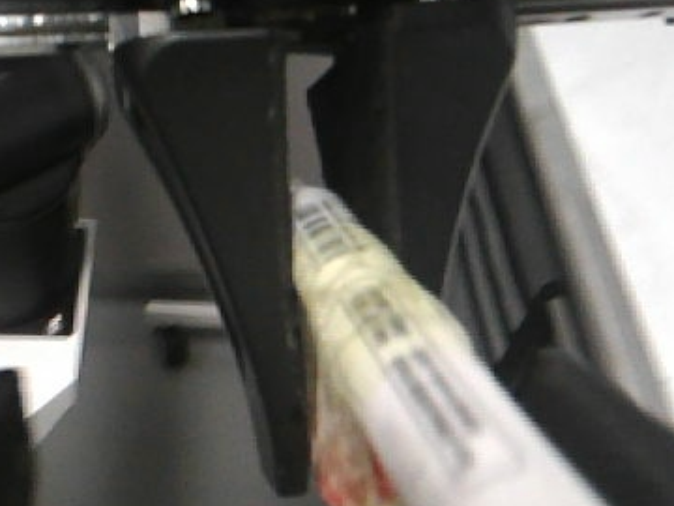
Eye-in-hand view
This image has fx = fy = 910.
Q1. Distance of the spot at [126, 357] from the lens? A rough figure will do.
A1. 138 cm

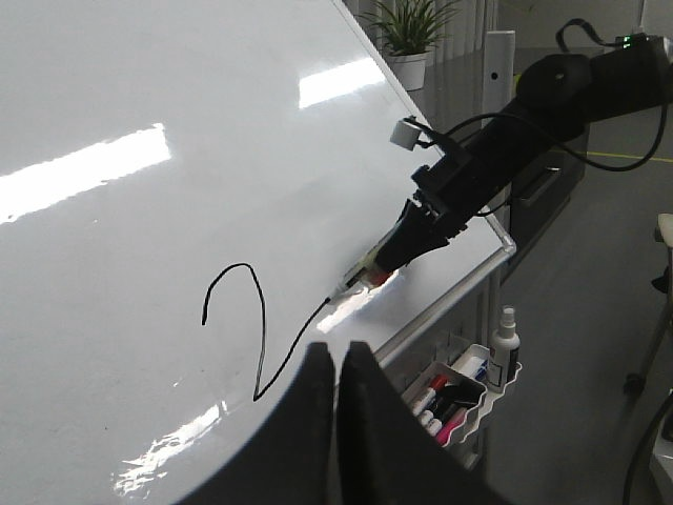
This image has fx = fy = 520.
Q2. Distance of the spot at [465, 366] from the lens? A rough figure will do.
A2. 82 cm

